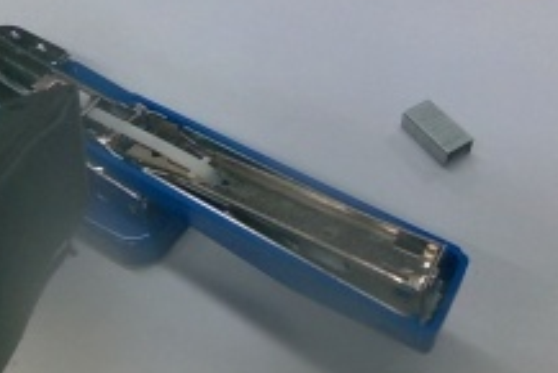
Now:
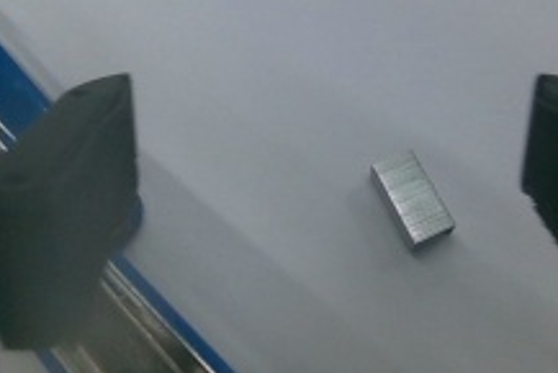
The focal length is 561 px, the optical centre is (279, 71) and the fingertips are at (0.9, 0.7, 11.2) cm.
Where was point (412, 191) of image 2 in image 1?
[436, 123]
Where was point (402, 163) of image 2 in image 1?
[425, 108]
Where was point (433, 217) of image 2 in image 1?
[456, 136]
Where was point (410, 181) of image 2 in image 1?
[433, 118]
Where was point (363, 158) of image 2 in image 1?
[393, 112]
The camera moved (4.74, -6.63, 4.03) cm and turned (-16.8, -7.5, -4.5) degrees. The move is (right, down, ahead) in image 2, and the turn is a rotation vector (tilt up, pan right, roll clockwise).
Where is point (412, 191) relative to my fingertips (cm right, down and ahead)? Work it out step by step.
Match in image 1: (436, 123)
Lens distortion: small
Without the rotation = (436, 123) rotated by (16.8, 7.5, 4.5) degrees = (524, -29)
Parallax in y = -29 - 191 = -220 px
Pixels from centre = -29 - 71 = -100 px
Depth = (focal length * move down - pixels from centre * move ahead) / parallax = (561 * (-6.63) - (-100) * 4.03) / (-220) = (-3719.43 - (-403)) / (-220) = -3316.43 / (-220) = 15.1 cm
Right of the camera = (x - centre x) * depth / focal length = (412 - 279) * 15.1 / 561 = 3.6 cm
Down from the camera = (y - centre y) * depth / focal length = (191 - 71) * 15.1 / 561 = 3.2 cm
Offset = (right, down, depth) - fingertips = (3.6, 3.2, 15.1) - (0.9, 0.7, 11.2) = (2.7, 2.5, 3.9) cm
Is that point where the fingertips would close? no
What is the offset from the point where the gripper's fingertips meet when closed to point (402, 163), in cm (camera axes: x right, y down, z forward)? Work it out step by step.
Match in image 1: (425, 108)
Lens distortion: small
Without the rotation = (425, 108) rotated by (16.8, 7.5, 4.5) degrees = (514, -46)
Parallax in y = -46 - 163 = -209 px
Pixels from centre = -46 - 71 = -117 px
Depth = (focal length * move down - pixels from centre * move ahead) / parallax = (561 * (-6.63) - (-117) * 4.03) / (-209) = (-3719.43 - (-471.51)) / (-209) = -3247.92 / (-209) = 15.5 cm
Right of the camera = (x - centre x) * depth / focal length = (402 - 279) * 15.5 / 561 = 3.4 cm
Down from the camera = (y - centre y) * depth / focal length = (163 - 71) * 15.5 / 561 = 2.5 cm
Offset = (right, down, depth) - fingertips = (3.4, 2.5, 15.5) - (0.9, 0.7, 11.2) = (2.5, 1.8, 4.3) cm
Is that point where the fingertips would close? no
